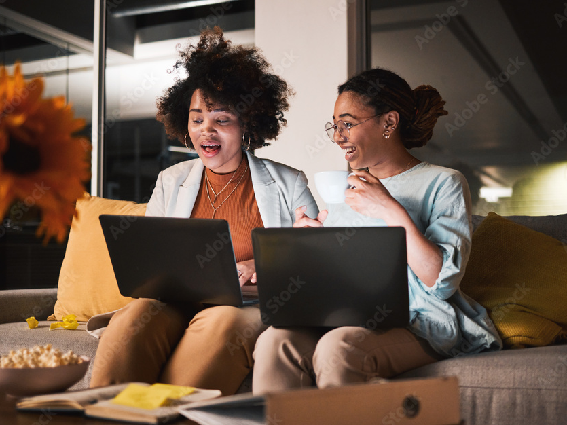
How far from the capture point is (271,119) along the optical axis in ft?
7.50

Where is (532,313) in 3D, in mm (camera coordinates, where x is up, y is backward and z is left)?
(-298, -1607, -731)

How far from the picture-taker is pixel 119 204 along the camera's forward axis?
2381 millimetres

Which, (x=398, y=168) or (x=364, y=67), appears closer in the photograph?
(x=398, y=168)

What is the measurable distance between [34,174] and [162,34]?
322cm

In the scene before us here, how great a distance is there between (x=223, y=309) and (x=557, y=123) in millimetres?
2047

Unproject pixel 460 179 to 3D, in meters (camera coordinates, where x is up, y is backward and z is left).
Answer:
(0.09, -1.54, -0.49)

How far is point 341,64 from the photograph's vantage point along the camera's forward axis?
2851 millimetres

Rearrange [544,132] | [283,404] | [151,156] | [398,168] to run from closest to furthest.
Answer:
1. [283,404]
2. [398,168]
3. [544,132]
4. [151,156]

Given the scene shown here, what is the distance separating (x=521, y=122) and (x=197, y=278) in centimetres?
204

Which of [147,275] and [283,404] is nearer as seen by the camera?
[283,404]

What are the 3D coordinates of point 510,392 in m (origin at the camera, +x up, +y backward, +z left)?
(-0.43, -1.31, -0.54)

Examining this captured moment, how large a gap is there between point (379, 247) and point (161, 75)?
2791 mm

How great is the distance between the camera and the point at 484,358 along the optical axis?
4.58 ft

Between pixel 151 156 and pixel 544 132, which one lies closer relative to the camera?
pixel 544 132

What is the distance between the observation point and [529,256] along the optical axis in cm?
173

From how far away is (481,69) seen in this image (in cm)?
287

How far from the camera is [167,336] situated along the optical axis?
153 cm

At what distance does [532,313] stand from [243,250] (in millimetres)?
929

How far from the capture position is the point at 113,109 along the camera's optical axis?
3.65 m

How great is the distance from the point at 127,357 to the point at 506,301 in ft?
3.60

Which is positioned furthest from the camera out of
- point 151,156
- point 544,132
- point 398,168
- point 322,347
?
point 151,156

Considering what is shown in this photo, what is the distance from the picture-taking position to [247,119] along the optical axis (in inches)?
84.3
